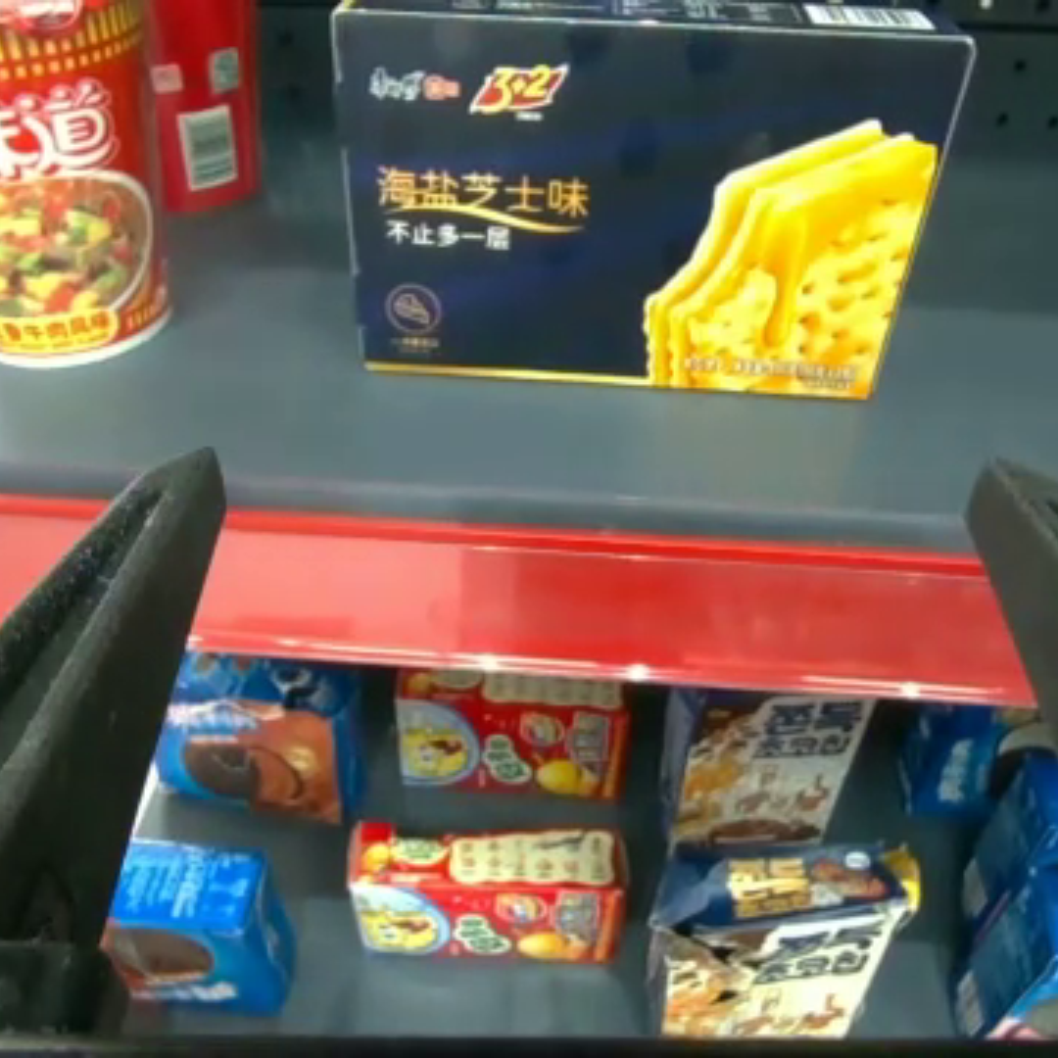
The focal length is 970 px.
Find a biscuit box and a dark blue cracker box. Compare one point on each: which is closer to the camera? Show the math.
Biscuit box: pixel (642, 166), depth ≈ 24.4 cm
Dark blue cracker box: pixel (198, 938), depth ≈ 47.9 cm
Comparison: 24.4 < 47.9
Closer: biscuit box
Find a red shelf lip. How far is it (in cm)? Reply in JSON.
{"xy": [824, 618], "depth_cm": 23.7}
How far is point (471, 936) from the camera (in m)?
0.53
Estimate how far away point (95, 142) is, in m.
0.26
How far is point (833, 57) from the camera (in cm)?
22.1
